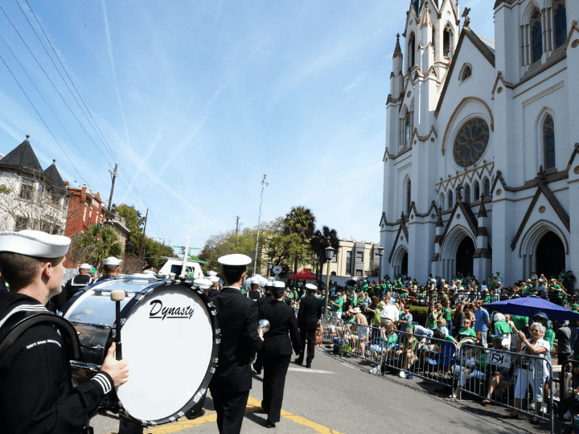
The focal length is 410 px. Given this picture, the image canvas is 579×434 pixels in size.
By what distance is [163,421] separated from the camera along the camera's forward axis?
2760 millimetres

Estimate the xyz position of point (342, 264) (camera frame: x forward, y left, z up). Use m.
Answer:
(67.12, -8.64, -7.72)

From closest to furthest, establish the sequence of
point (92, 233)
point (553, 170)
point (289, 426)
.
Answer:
point (289, 426) < point (553, 170) < point (92, 233)

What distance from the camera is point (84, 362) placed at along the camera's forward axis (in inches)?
124

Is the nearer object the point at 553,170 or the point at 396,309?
the point at 396,309

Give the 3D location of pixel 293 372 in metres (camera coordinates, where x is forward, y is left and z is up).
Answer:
(9.06, -0.08, -3.44)

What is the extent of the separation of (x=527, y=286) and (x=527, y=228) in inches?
266

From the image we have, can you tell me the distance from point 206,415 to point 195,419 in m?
0.30

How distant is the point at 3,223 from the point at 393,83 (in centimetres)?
3407

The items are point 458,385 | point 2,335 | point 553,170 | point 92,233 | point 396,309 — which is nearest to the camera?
point 2,335

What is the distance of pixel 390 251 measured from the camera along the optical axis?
119ft

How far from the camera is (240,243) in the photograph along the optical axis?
61.7m

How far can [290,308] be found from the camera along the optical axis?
6.25 meters

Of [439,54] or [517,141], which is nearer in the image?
[517,141]

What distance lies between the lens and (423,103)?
1351 inches

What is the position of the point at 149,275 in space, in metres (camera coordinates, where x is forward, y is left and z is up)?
(5.70, 1.95, -0.81)

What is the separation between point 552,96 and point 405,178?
14.3 metres

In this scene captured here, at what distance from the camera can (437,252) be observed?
1191 inches

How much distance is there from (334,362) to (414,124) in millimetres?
28127

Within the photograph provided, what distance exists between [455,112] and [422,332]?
25.6m

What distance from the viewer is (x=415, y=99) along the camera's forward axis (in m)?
35.1

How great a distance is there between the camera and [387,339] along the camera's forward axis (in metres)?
10.3

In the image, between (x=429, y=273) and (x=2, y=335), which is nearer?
(x=2, y=335)
